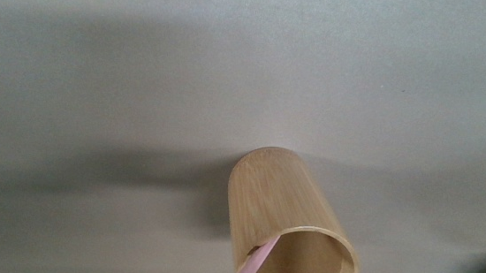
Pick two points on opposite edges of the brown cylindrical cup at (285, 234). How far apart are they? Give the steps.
Physical size ≈ 6.7 cm
Edge pixels: (233, 243), (340, 225)
Apparent size = √((340 − 233)² + (243 − 225)²) = 109 px
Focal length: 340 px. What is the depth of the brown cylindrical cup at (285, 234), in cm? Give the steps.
Distance = focal length × physical size / apparent size = 340 × 6.7 / 109 = 20.9 cm
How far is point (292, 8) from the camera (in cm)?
25.3
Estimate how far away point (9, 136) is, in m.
0.283
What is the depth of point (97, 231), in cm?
33.4
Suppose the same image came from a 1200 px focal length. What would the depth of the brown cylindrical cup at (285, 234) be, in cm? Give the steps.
Distance = focal length × physical size / apparent size = 1200 × 6.7 / 109 = 73.8 cm
